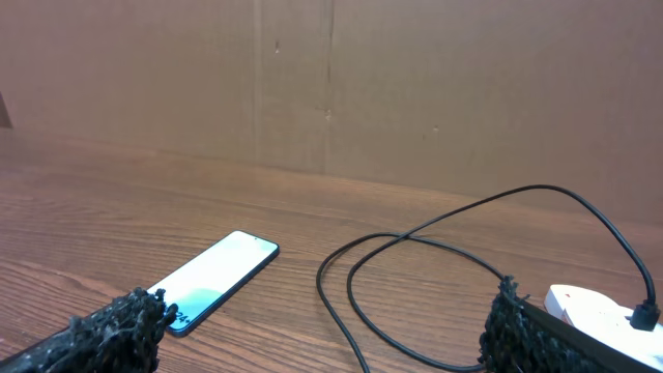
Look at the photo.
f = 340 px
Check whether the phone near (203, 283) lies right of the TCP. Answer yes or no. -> No
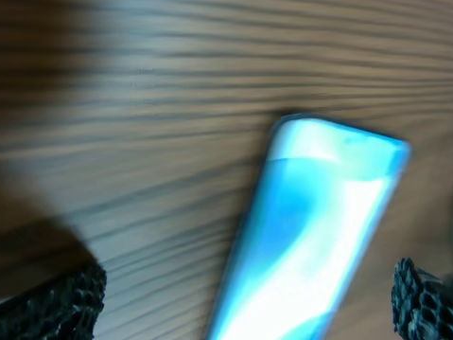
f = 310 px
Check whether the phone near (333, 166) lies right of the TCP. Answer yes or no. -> Yes
